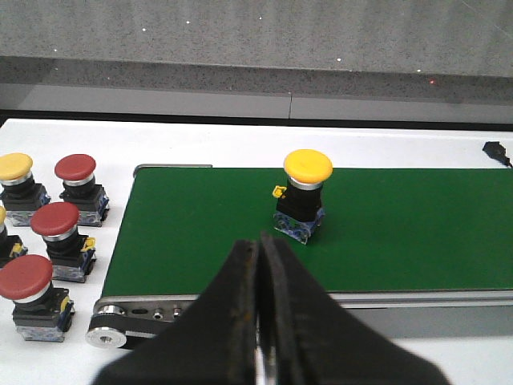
Q: Reading the picture downward from its upper edge, which comes last, the yellow button @ [309, 166] or the round red mushroom-head button @ [26, 276]?
A: the round red mushroom-head button
Q: Would pushing the round red mushroom-head button @ [26, 276] to the right, as seen from the camera, move it toward the yellow button @ [309, 166]?
A: yes
Q: To reach the yellow button @ [309, 166] starting at the round red mushroom-head button @ [26, 276], which would be the wrong way to move in the image, right or left?
A: left
Q: Which of the yellow button @ [309, 166] or the round red mushroom-head button @ [26, 276] has the larger y coordinate if y increases upward in the image?
A: the yellow button
